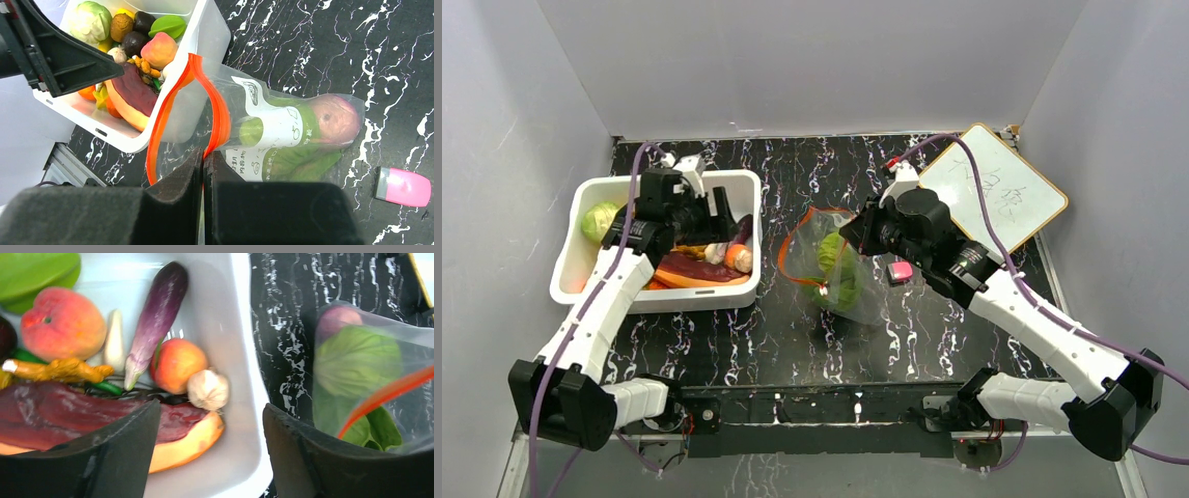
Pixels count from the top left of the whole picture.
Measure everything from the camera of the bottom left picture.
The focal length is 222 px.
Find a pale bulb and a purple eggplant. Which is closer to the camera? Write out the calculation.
Pale bulb: pixel (206, 389), depth ≈ 23.5 cm
Purple eggplant: pixel (156, 314), depth ≈ 26.9 cm
Compare the depths: 23.5 < 26.9
Answer: pale bulb
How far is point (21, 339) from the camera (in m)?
0.24
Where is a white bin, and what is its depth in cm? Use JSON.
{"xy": [240, 330], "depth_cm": 19.8}
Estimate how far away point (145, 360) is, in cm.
27.2
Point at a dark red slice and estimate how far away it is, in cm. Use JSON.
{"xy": [77, 415], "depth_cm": 21.3}
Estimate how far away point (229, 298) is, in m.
0.20
